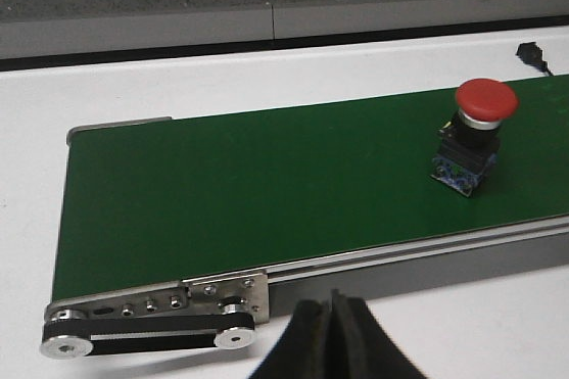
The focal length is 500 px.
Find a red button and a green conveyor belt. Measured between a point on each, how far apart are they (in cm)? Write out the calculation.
Red button: pixel (486, 99), depth: about 30.8 cm
Green conveyor belt: pixel (185, 198), depth: about 35.3 cm
Offset across the image: about 20.6 cm
Depth offset = 35.3 - 30.8 = 4.5 cm
Total distance = sqrt(offset across the image^2 + depth offset^2) = sqrt(20.6^2 + 4.5^2) = 21.1 cm
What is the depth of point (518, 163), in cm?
38.3
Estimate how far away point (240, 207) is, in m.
0.349
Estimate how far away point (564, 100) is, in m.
0.431
